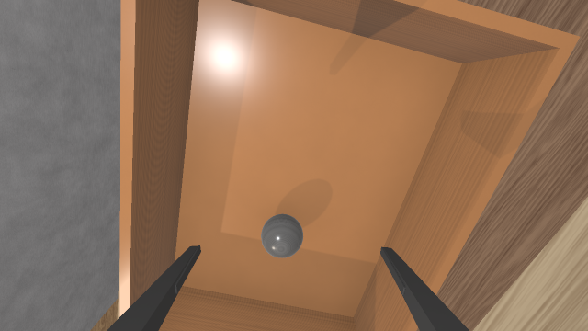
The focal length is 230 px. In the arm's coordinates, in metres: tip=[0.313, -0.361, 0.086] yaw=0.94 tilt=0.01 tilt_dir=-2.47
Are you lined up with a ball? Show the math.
Ball: pixel (282, 235)
Where the gripper would land: (292, 189)
Gap right in the image ≈ -0.007 m
Gap up in the image ≈ -0.028 m
Image right, in the arm's axes = (cos(yaw), sin(yaw)) = (cos(0.94), sin(0.94)) = (0.590, 0.808)
Image up, in the arm's axes = (-sin(yaw), cos(yaw)) = (-0.808, 0.590)
Move = gap right × image right + gap up × image up = -0.007 × (0.590, 0.808) + (-0.028) × (-0.808, 0.590) = (0.018, -0.022) m
Target = tip + move = (0.313, -0.361) + (0.018, -0.022) = (0.331, -0.383) m
Distance to move = √(0.018² + (-0.022)²) = 0.028 m
Lined up (within 0.02 m)? 0.028 ≥ 0.02, so no
